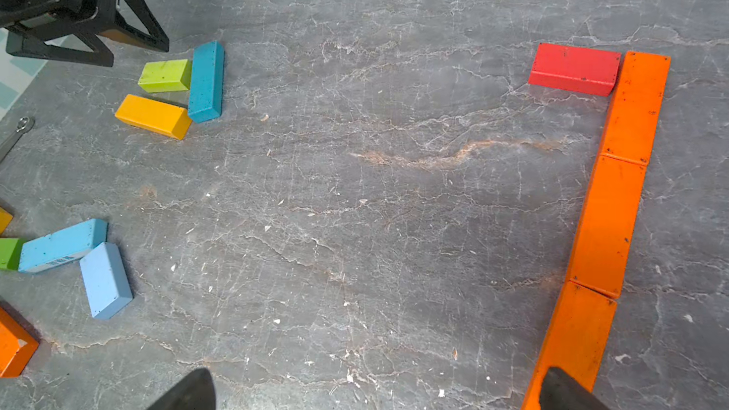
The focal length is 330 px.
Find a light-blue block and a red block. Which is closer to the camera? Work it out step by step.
Light-blue block: pixel (67, 245), depth ≈ 32.4 cm
Red block: pixel (573, 69), depth ≈ 26.4 cm
Comparison: 26.4 < 32.4
Closer to the camera: red block
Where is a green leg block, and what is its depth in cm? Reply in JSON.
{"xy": [166, 75], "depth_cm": 37.5}
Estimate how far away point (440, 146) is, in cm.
28.4
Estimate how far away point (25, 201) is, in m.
0.381
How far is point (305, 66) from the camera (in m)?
0.350
